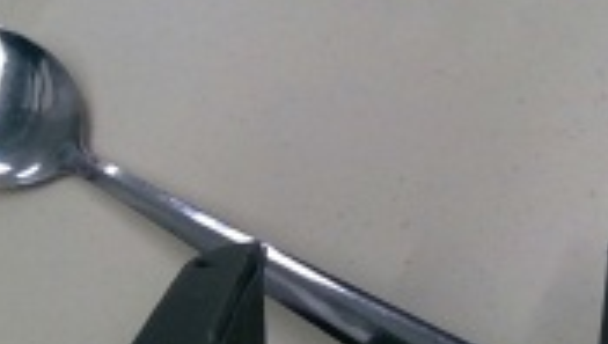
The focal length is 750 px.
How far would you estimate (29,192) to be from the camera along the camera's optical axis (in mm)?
170

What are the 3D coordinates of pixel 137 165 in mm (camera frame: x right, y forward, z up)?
(-34, 161, 1)

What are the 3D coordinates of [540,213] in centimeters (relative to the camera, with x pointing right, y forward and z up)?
(3.8, 11.9, -0.7)

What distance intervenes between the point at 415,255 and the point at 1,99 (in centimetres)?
10.1

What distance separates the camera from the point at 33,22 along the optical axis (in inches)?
7.91

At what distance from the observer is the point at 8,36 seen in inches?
7.03

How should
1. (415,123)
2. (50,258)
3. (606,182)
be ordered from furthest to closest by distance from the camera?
1. (50,258)
2. (415,123)
3. (606,182)

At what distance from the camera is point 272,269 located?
0.429 feet

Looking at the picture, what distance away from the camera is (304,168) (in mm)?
142

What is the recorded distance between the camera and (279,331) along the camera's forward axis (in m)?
0.127

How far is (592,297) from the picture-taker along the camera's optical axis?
0.357 feet

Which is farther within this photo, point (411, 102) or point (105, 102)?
point (105, 102)

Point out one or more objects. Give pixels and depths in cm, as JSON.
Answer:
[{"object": "spoon", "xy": [383, 338], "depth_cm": 11.3}]

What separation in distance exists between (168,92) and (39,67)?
0.102 feet

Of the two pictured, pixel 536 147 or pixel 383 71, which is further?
pixel 383 71

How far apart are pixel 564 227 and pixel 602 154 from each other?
14 millimetres

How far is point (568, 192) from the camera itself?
0.388 ft

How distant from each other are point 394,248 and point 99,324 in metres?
0.059
